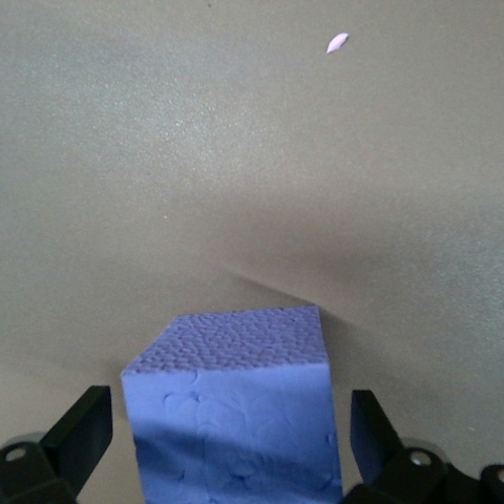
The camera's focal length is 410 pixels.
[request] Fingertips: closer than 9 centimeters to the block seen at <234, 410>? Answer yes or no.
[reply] Yes.
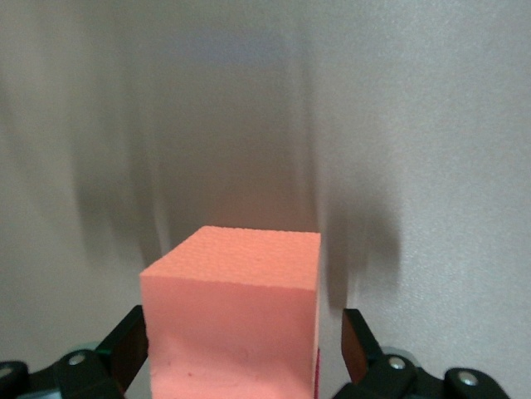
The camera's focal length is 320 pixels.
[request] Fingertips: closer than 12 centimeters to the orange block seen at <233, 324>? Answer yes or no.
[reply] Yes.
